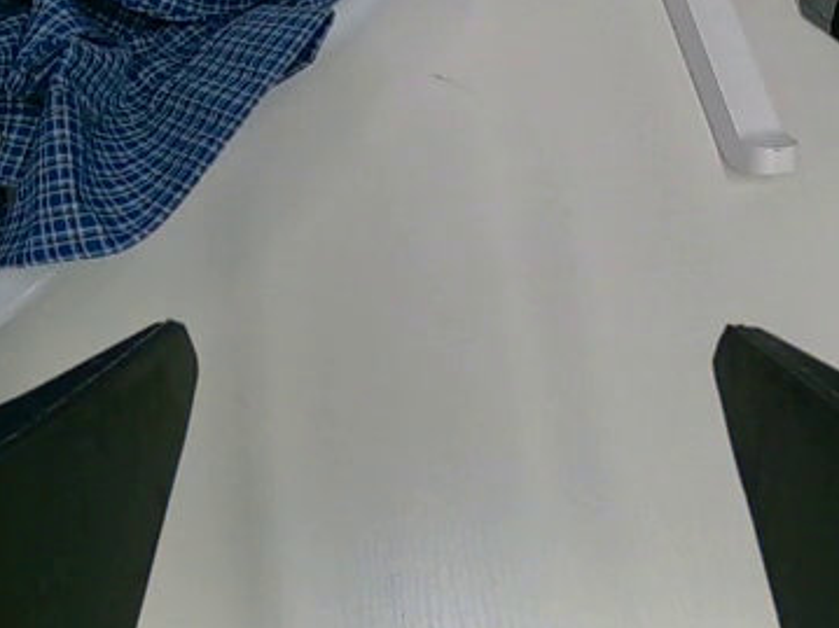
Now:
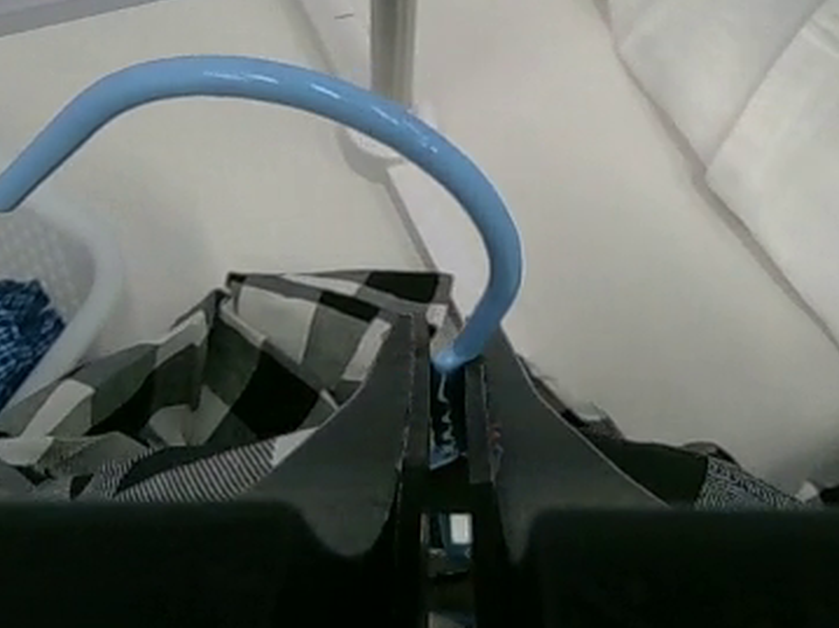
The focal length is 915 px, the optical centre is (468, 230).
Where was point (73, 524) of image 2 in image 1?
on the gripper
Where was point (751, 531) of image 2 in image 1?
on the gripper
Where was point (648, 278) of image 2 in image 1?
out of view
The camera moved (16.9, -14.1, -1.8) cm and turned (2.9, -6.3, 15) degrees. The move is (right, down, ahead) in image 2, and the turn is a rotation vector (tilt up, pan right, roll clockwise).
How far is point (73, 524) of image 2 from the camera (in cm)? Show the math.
In image 1: it moves with the camera, so can't triangulate
Estimated depth ≈ 3.4 cm
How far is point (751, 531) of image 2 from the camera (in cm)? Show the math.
In image 1: it moves with the camera, so can't triangulate
Estimated depth ≈ 3.4 cm
